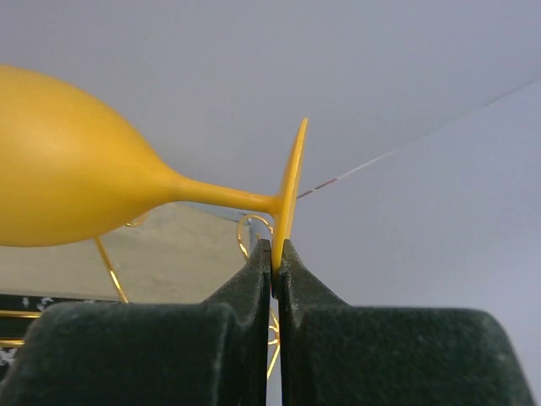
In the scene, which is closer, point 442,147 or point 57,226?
point 57,226

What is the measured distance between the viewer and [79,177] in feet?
0.39

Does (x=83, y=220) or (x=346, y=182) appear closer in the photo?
(x=83, y=220)

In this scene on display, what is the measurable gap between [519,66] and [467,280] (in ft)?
1.01

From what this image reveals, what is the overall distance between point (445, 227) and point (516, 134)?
16.7 cm

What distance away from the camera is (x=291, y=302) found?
0.257 ft

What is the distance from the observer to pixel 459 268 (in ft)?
1.57

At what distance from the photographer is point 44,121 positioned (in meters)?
0.12

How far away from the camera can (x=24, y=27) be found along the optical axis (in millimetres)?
349

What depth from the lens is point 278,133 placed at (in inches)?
21.48

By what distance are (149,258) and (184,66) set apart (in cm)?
32.2

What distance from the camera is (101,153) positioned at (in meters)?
0.12

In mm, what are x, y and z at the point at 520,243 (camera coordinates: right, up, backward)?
(326, -47, -437)

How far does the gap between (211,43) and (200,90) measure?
74 millimetres

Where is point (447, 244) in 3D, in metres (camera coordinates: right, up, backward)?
(0.259, -0.056, -0.499)

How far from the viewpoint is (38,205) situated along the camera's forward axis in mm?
119

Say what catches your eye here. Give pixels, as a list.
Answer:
- yellow wine glass (63,193)

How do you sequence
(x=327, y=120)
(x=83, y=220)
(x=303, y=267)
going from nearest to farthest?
(x=303, y=267)
(x=83, y=220)
(x=327, y=120)
